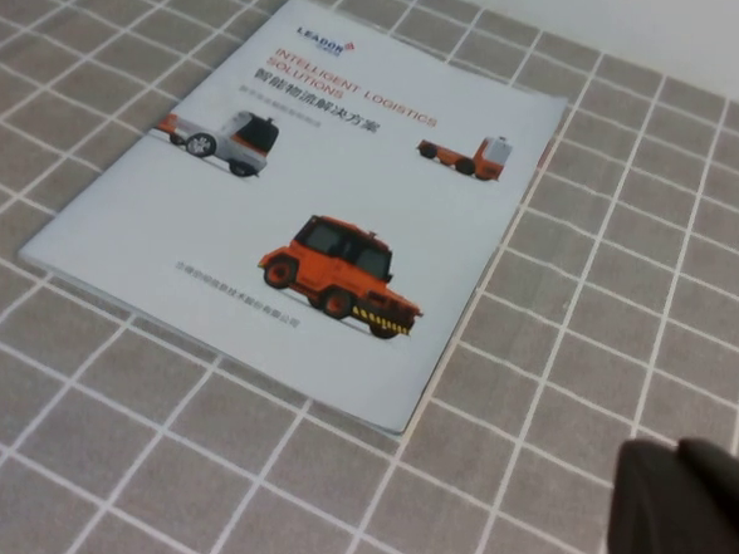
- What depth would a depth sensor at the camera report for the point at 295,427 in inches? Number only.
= 13.9
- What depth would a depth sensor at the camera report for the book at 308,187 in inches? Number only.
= 17.8
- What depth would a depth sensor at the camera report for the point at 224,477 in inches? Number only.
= 13.1
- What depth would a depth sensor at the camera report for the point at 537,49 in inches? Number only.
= 23.0
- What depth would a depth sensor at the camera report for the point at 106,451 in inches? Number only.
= 13.1
